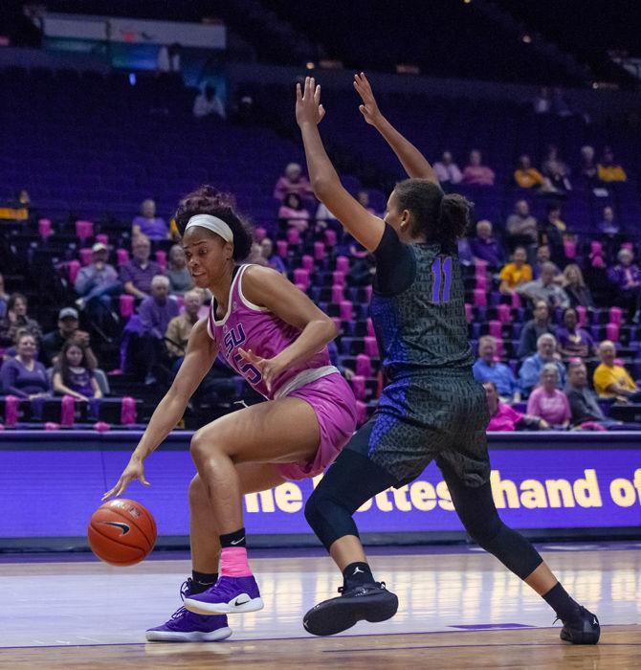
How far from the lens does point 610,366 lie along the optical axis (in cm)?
1459

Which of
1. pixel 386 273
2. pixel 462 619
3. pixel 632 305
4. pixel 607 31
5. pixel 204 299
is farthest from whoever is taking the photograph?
pixel 607 31

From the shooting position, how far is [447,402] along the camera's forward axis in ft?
16.9

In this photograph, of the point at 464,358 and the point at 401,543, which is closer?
the point at 464,358

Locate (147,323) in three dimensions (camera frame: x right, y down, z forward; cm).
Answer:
(-175, -11, 1323)

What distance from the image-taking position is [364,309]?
1606cm

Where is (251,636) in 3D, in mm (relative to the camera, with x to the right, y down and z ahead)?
(-299, 1300, 5629)

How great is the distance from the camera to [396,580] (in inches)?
310

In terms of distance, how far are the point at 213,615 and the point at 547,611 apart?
190 cm

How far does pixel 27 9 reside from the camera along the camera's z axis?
2558cm

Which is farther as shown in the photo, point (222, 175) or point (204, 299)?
point (222, 175)

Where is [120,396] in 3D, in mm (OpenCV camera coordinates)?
(-1939, 597, 12641)

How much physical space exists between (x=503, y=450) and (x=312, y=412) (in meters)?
5.45

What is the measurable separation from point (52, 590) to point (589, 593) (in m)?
3.02

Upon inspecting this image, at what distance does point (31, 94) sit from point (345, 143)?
5.71 metres

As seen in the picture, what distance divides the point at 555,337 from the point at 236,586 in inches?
419

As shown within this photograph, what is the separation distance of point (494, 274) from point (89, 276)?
241 inches

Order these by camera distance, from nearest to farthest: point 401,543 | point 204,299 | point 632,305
point 401,543, point 204,299, point 632,305

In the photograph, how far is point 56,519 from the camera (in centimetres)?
948

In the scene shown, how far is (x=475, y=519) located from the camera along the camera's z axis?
17.8ft

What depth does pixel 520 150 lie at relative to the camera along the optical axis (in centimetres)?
2431

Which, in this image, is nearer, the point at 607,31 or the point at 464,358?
the point at 464,358

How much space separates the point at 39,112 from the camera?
831 inches
